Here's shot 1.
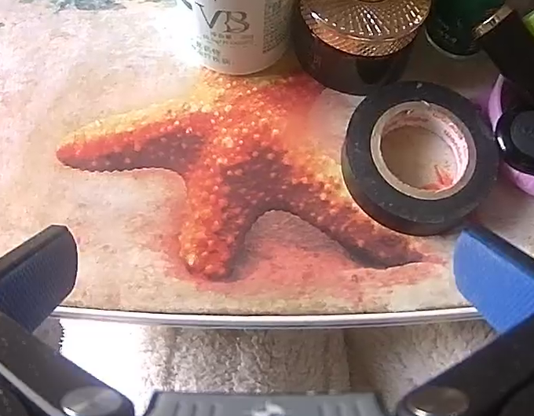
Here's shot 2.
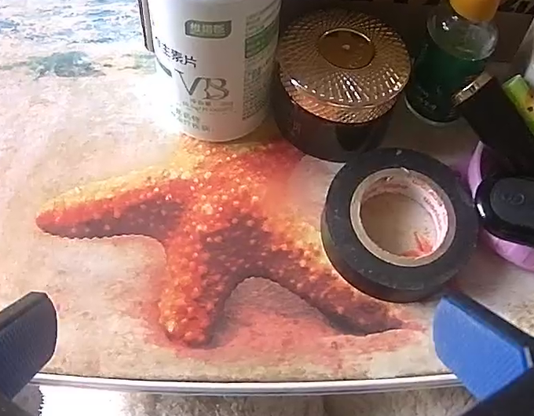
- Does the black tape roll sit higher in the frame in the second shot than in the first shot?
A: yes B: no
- B: no
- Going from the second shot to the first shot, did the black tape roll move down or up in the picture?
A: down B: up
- B: up
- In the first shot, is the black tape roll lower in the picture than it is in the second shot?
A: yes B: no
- B: no
